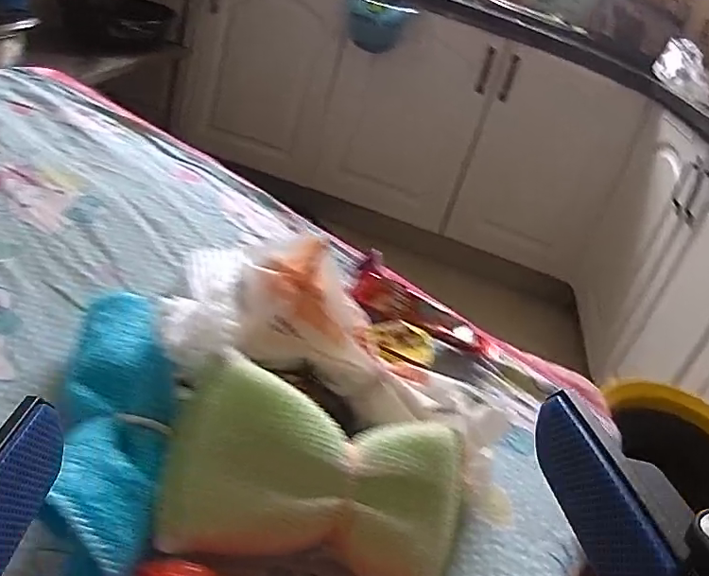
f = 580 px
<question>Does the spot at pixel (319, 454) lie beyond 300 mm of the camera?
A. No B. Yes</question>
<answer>A. No</answer>
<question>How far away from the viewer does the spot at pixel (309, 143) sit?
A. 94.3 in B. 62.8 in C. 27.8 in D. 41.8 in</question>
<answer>B. 62.8 in</answer>
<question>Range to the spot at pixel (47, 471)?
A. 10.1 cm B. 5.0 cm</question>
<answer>A. 10.1 cm</answer>
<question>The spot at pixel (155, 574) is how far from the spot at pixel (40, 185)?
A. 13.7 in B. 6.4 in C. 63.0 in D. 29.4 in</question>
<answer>A. 13.7 in</answer>
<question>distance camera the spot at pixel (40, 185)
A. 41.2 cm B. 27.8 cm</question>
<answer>A. 41.2 cm</answer>
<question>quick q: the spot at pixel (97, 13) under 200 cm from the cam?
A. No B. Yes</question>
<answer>B. Yes</answer>
